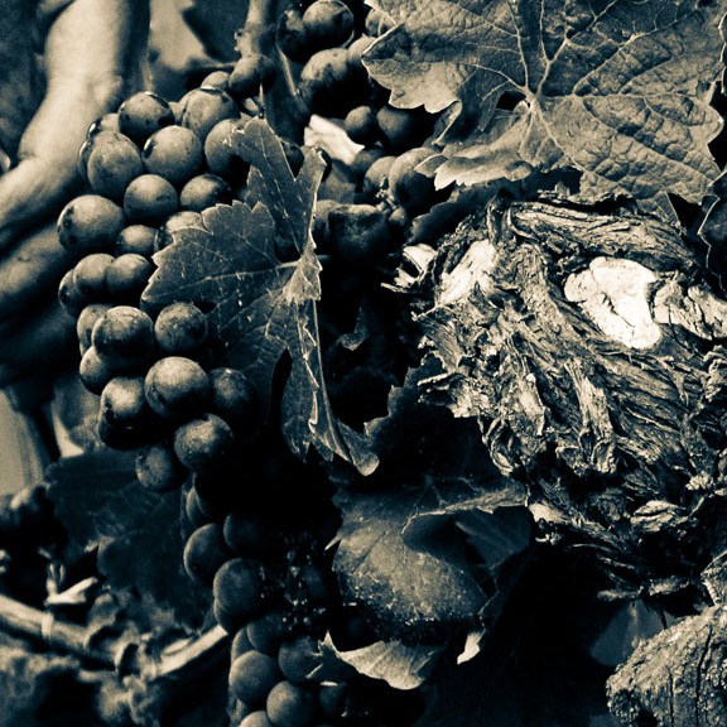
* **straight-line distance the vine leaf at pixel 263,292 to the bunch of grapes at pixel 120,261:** 3.5cm
